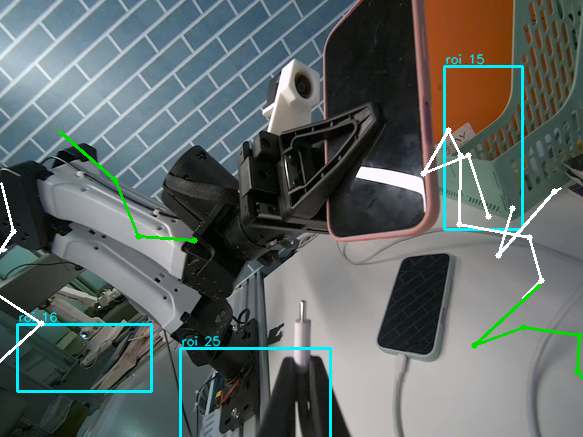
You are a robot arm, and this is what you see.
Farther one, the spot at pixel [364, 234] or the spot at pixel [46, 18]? spot at pixel [46, 18]
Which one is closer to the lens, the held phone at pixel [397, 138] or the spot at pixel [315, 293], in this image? held phone at pixel [397, 138]
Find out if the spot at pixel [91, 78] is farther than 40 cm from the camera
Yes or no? yes
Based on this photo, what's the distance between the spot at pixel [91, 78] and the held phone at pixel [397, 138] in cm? 69.3
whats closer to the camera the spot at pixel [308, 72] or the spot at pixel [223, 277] spot at pixel [308, 72]
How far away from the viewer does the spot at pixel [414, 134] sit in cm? 12.5
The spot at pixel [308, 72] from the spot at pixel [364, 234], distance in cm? 14.6
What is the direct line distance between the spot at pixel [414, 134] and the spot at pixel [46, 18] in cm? 75.5
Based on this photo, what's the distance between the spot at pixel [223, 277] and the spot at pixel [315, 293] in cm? 25.1
